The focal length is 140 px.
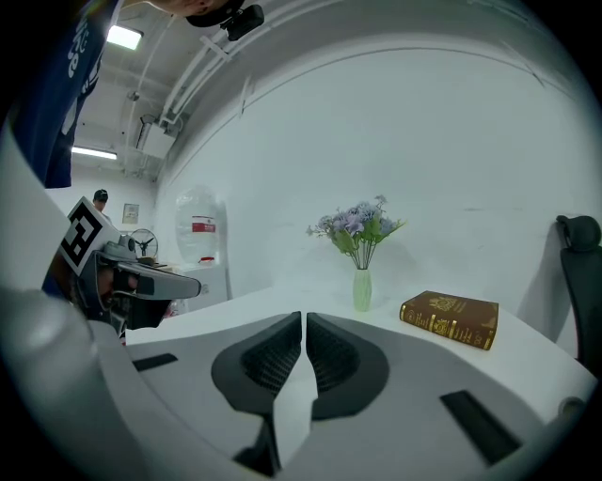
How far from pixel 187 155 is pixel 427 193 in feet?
9.106

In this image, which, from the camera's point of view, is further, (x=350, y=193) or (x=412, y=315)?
(x=350, y=193)

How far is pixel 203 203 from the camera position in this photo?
82.6 centimetres

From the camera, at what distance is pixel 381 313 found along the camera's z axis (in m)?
0.360

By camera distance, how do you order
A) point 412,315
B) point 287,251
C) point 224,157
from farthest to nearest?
point 224,157, point 287,251, point 412,315

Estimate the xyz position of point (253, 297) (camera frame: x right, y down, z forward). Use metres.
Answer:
(-0.202, 0.222, 0.536)

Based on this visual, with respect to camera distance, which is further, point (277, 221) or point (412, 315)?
point (277, 221)

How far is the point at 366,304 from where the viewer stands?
38.1 centimetres

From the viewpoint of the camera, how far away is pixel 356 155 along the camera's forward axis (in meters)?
0.519

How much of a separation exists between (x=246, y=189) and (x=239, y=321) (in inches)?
30.18

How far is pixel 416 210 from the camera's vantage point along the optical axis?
1.379ft

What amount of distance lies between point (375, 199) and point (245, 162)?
897 millimetres

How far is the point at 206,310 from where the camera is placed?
0.387 metres

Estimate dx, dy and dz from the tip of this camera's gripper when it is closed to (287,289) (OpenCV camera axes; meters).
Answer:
(-0.068, 0.165, 0.527)

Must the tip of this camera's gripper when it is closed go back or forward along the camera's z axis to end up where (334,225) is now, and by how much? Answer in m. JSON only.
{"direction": "forward", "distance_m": 0.279}

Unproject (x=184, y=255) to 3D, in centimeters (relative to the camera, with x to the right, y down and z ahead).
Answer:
(-78.6, 8.3, 77.9)

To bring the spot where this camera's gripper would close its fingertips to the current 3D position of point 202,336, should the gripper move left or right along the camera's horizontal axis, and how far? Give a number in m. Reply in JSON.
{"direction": "left", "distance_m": 0.229}

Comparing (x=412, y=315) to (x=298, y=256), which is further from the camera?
(x=298, y=256)

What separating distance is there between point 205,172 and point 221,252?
0.911 metres

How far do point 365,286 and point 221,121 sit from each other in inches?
76.84

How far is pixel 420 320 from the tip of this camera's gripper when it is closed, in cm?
34.1

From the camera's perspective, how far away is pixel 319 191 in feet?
1.965

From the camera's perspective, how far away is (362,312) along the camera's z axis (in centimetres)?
38.3

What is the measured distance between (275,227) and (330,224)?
1.270ft

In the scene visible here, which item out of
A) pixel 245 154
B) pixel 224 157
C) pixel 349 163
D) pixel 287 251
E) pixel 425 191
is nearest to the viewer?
pixel 425 191

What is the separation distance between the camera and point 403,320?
0.956ft

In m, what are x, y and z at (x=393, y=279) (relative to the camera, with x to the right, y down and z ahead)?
(0.325, 0.134, 0.456)
